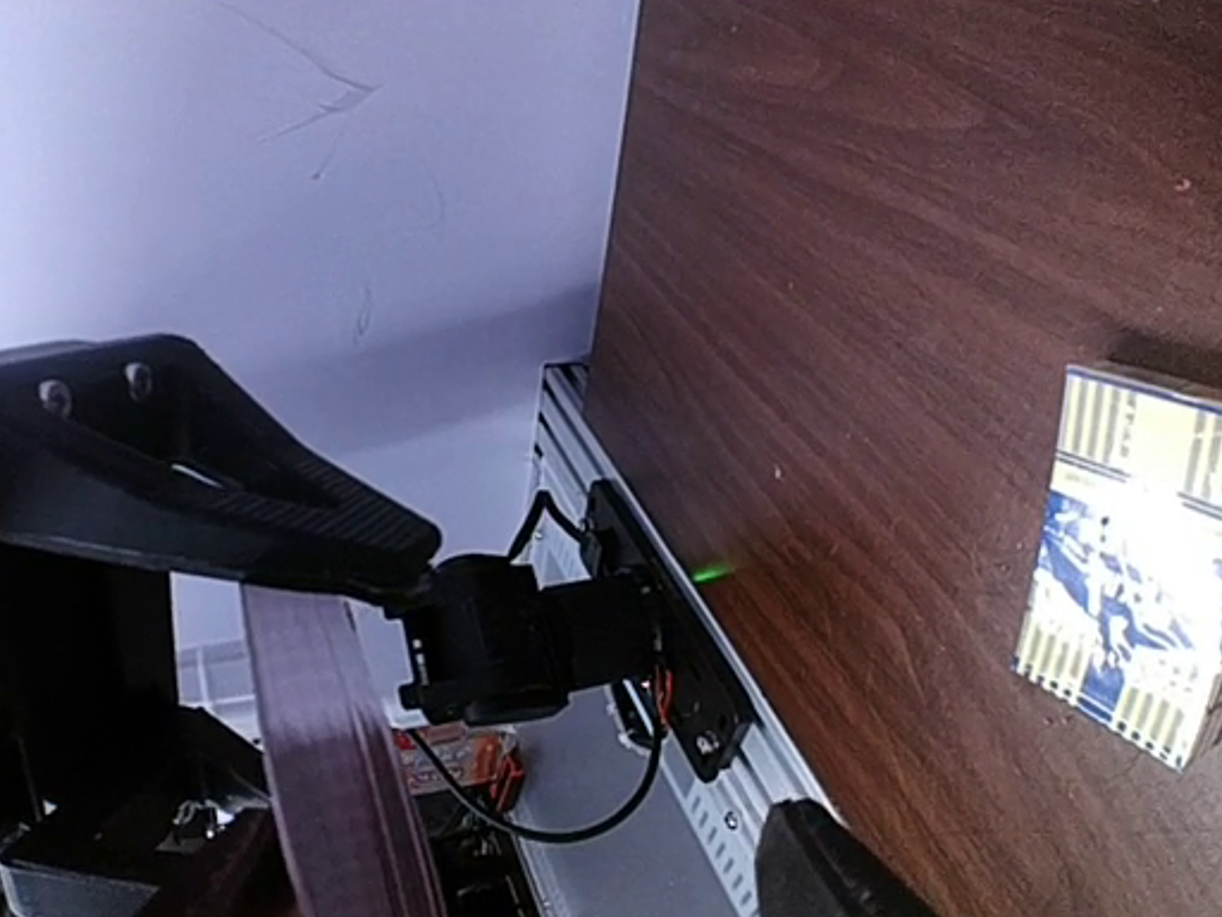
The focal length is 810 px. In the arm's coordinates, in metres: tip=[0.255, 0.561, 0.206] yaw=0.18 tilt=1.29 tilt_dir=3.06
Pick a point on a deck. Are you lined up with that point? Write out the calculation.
Deck: pixel (340, 805)
Where the gripper would land, going straight down: (1208, 606)
Offset right in the picture ≈ 0.007 m (as if seen from straight overhead; perspective puts the point's pixel left of the landing spot)
Offset up in the picture ≈ 0.017 m (as if seen from straight overhead; perspective puts the point's pixel below the landing spot)
Picture right, in the arm's axes = (cos(yaw), sin(yaw)) = (cos(0.18), sin(0.18)) = (0.984, 0.179)
Picture up, in the arm's axes = (-sin(yaw), cos(yaw)) = (-0.179, 0.984)
Move = offset right × picture right + offset up × picture up = 0.007 × (0.984, 0.179) + 0.017 × (-0.179, 0.984) = (0.004, 0.018) m
Goal = tip + move = (0.255, 0.561) + (0.004, 0.018) = (0.259, 0.579) m
Length of the move = √(0.004² + 0.018²) = 0.018 m
Lined up (within 0.02 m)? 0.018 < 0.02, so yes
